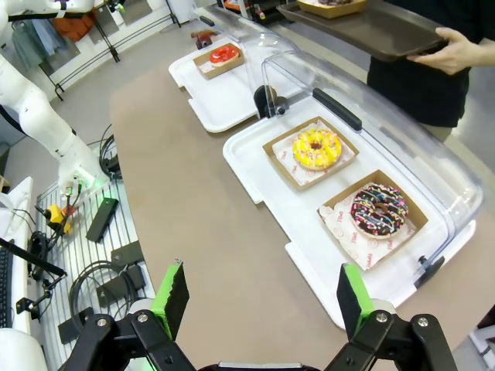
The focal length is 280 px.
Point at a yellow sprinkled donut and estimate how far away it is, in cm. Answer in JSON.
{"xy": [317, 148], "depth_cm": 53.1}
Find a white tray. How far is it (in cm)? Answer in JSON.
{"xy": [319, 256], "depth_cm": 43.7}
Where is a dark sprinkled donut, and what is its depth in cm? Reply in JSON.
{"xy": [379, 209], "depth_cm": 41.7}
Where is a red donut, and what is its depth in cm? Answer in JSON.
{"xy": [224, 54], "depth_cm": 80.6}
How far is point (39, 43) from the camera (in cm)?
247.6
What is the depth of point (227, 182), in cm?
56.7
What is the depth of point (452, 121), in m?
0.563
